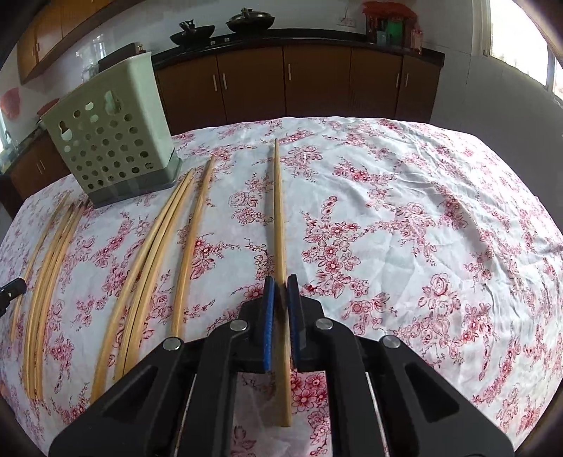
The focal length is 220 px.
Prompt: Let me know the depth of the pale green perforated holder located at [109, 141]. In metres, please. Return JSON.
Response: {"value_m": 0.148}

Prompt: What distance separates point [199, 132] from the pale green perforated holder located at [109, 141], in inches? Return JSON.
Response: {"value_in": 6.3}

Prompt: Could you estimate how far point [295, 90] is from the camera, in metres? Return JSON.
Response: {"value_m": 1.126}

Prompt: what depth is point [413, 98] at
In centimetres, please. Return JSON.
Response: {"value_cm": 114.6}

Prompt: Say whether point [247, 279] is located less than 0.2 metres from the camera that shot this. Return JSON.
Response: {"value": true}

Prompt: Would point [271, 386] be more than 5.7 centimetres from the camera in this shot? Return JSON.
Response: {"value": true}

